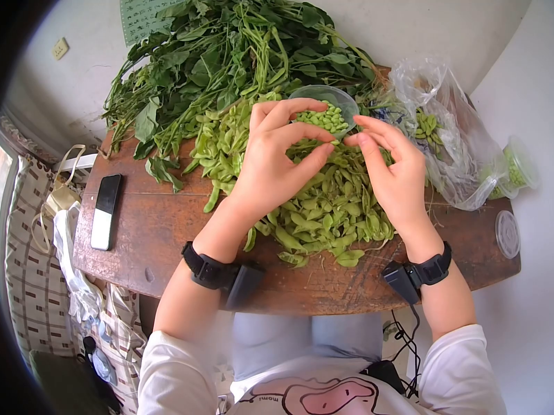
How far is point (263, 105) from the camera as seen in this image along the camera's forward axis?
8.57 inches

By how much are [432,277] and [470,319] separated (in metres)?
0.120

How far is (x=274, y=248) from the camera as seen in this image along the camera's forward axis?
30.4 centimetres

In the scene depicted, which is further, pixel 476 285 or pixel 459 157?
pixel 459 157

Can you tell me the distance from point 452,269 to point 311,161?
0.237 metres

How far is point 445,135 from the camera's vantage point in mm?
330

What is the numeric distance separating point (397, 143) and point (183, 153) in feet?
1.188

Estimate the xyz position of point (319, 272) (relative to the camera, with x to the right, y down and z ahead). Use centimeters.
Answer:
(5.9, 9.3, 29.0)

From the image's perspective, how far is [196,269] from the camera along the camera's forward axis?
0.225 m

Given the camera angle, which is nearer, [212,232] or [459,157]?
[212,232]

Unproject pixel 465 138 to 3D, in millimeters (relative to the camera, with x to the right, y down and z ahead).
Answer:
(427, -165, 326)

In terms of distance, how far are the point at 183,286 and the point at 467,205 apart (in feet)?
1.519

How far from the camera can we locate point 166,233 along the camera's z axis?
32.3 cm

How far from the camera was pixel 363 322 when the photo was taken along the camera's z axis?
1.366 feet

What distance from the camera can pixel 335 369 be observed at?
0.983 ft

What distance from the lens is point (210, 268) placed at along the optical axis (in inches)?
8.91

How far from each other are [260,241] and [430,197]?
12.15 inches

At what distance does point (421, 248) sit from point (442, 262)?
4.0cm

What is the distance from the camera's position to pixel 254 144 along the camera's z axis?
20.7 centimetres

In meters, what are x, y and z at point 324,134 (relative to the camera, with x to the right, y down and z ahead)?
(0.051, -0.082, 0.221)
